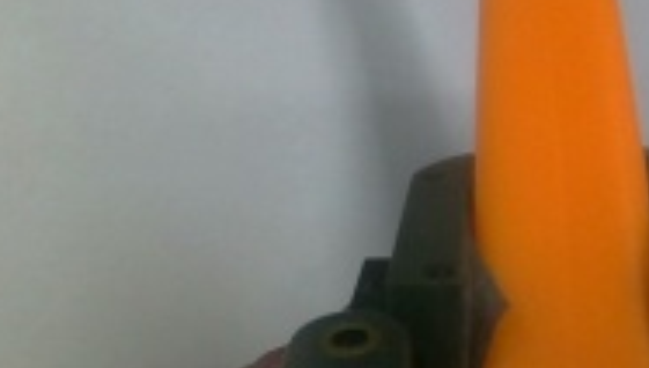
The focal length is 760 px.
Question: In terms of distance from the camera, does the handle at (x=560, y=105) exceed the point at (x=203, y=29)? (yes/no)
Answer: no

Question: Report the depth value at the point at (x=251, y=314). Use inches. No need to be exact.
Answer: ~6 in

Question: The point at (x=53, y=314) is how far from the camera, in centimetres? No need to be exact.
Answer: ~15 cm

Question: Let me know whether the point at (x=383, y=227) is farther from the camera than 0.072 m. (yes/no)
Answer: yes

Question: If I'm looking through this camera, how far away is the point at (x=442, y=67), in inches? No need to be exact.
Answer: ~7 in

